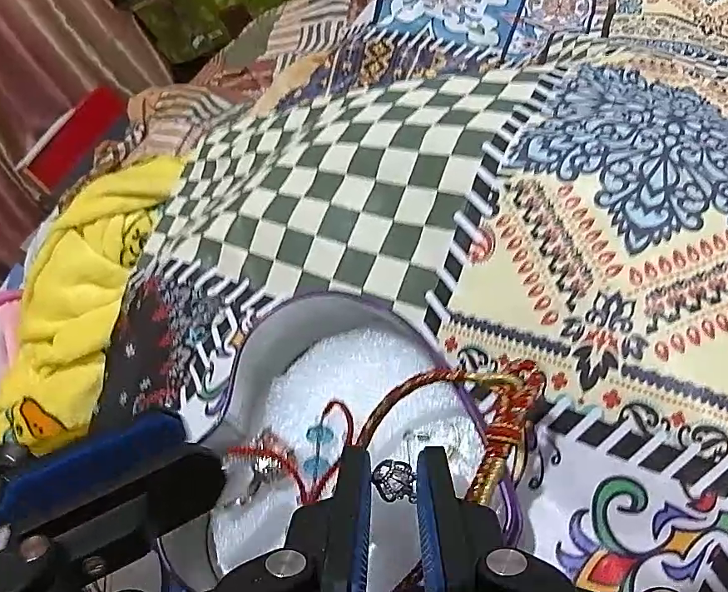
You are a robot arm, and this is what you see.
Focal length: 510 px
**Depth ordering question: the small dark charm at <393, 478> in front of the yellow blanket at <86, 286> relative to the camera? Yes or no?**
Yes.

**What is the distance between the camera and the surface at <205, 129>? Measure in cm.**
About 74.8 centimeters.

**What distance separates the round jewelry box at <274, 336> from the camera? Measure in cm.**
About 16.2 centimeters.

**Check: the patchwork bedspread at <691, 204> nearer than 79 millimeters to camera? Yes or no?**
No.

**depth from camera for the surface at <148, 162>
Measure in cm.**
About 46.9 centimeters.

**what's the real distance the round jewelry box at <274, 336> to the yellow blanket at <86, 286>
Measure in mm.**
About 341 millimeters.

